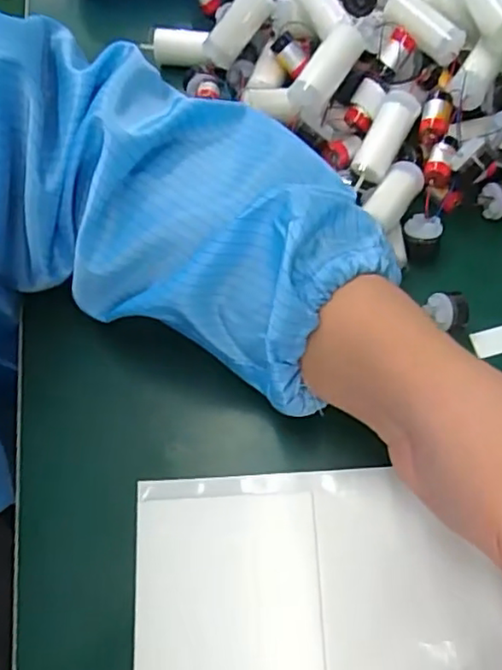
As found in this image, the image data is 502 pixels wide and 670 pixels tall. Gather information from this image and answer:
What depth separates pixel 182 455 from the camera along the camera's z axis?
0.325 meters

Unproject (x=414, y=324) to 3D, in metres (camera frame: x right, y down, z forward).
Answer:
(0.064, -0.004, 0.241)

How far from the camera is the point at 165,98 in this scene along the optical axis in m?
0.325

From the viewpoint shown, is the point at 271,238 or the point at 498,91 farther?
the point at 498,91

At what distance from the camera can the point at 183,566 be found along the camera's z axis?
30.9 cm

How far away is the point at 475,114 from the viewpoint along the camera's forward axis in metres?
0.381

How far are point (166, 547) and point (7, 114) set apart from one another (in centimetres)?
20.8

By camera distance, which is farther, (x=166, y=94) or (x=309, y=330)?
(x=166, y=94)

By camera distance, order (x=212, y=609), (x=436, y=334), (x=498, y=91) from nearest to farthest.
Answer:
1. (x=436, y=334)
2. (x=212, y=609)
3. (x=498, y=91)

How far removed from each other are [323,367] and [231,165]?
0.103 metres

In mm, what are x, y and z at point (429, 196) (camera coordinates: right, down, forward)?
(106, -81, 367)

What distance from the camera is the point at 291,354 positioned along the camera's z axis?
0.843 ft

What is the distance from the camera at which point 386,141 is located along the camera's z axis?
0.357 m

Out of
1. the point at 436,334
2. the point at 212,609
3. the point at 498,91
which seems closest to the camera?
the point at 436,334

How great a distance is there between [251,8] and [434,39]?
114 mm

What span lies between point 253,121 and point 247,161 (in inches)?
1.08

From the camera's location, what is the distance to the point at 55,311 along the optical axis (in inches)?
13.89

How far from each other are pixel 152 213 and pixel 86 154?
38 millimetres

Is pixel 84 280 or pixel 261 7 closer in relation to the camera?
pixel 84 280

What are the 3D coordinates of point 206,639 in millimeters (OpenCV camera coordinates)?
(-22, 150, 296)

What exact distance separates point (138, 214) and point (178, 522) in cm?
15.2

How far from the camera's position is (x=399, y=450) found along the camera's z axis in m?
0.252

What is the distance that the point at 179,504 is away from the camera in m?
0.316
